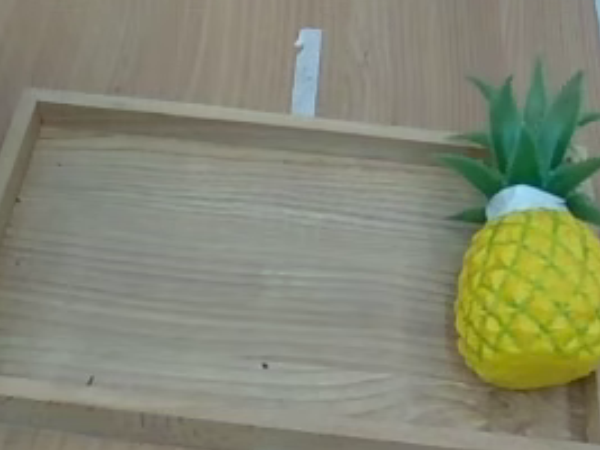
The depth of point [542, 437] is 329 mm.
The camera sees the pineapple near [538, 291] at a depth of 306 mm.
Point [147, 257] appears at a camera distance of 370 mm.
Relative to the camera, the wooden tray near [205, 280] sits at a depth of 366 mm.
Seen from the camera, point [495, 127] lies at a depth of 356 mm.
